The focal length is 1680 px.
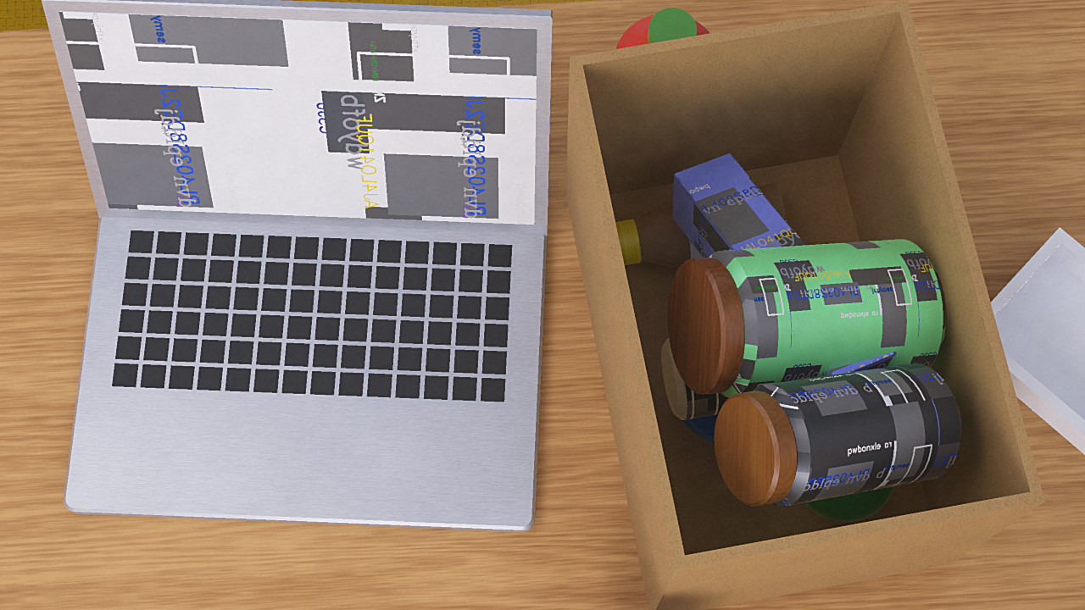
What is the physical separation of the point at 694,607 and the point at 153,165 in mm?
460

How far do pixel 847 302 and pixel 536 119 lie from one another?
0.245 metres

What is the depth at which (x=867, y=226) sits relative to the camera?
1137mm

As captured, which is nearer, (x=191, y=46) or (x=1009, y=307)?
(x=191, y=46)

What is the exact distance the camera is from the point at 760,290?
942 millimetres

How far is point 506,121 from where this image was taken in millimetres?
1080

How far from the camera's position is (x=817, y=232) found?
116.8 centimetres

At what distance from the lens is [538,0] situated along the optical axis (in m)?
1.976

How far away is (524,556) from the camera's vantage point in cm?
110.4

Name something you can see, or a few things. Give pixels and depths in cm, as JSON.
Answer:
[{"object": "jar", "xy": [802, 313], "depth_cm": 94.6}]

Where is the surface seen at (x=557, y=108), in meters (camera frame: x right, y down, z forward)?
(0.011, -0.140, 1.199)

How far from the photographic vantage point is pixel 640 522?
1.042 meters

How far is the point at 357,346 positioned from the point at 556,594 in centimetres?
21.2

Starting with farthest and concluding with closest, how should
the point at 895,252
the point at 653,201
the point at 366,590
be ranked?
the point at 653,201, the point at 366,590, the point at 895,252

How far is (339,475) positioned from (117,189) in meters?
0.248

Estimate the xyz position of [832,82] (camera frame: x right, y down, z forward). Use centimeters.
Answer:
(18.3, -14.0, 105.9)

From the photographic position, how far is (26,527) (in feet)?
3.644

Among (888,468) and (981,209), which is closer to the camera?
(888,468)
